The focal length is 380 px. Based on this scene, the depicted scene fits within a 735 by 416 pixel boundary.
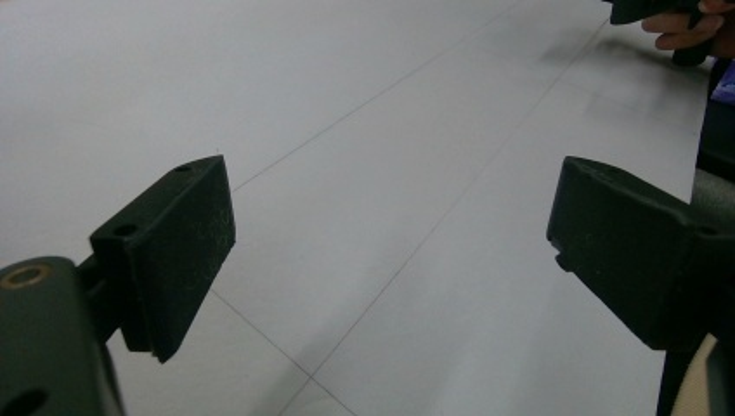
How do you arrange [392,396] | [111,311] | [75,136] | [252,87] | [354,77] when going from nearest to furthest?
[111,311], [392,396], [75,136], [252,87], [354,77]

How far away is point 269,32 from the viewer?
31.9 centimetres

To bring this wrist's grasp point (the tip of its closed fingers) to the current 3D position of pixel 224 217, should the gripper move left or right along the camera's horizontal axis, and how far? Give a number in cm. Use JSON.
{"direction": "left", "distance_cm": 4.0}

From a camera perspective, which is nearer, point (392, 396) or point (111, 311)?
point (111, 311)

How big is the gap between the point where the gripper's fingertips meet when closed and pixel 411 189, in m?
0.098

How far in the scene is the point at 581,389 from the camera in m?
0.139

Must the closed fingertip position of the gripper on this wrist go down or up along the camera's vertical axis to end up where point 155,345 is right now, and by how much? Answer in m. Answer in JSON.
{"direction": "down", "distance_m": 0.030}

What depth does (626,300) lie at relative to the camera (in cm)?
7.4

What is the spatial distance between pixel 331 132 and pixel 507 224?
0.378 ft

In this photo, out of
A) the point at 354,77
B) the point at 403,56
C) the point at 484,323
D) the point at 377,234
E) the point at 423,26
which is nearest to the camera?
the point at 484,323

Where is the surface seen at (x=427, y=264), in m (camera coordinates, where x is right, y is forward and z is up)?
(0.027, 0.171, -0.026)

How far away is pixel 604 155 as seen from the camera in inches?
9.78

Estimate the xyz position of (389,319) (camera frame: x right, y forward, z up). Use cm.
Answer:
(0.9, 15.0, -4.5)

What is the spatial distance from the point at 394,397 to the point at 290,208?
97mm

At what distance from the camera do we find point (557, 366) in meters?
0.144

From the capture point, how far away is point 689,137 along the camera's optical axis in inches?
10.80

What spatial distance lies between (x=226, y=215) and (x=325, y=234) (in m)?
0.083

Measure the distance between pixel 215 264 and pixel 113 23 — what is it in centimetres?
31.3

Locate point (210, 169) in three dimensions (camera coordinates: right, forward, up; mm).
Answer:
(-36, 88, 9)

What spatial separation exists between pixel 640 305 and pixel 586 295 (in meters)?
0.111

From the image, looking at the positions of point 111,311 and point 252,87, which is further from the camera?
point 252,87

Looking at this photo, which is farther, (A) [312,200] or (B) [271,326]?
(A) [312,200]

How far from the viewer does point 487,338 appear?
5.87 inches

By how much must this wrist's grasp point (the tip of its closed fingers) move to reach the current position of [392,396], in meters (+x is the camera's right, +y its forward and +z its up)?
(0.004, 0.022, -0.070)

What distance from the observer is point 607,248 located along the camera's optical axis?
7.9cm

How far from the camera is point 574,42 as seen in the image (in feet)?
1.242

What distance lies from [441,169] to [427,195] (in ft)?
0.083
